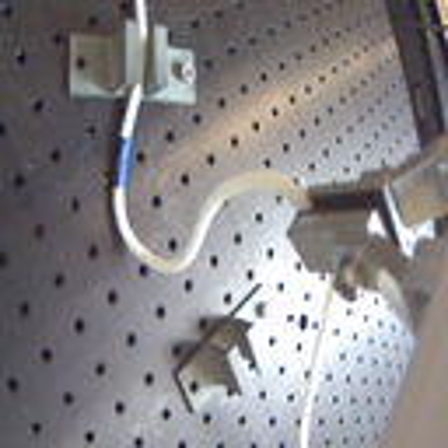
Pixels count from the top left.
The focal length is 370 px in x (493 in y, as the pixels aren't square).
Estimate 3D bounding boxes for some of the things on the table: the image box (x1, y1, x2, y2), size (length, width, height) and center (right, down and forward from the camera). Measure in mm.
- metal bracket: [70, 21, 196, 105], [88, 31, 30], [-50, -75, 219] mm
- metal bracket: [175, 284, 262, 413], [84, 45, 29], [11, 76, 264] mm

